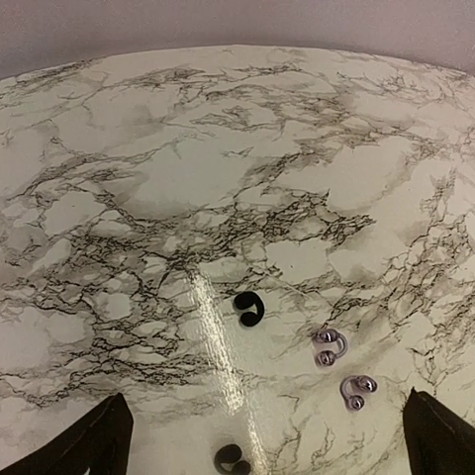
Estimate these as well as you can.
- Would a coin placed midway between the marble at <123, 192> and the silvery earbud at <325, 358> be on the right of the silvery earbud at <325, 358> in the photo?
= no
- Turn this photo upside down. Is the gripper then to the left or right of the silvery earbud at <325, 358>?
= right
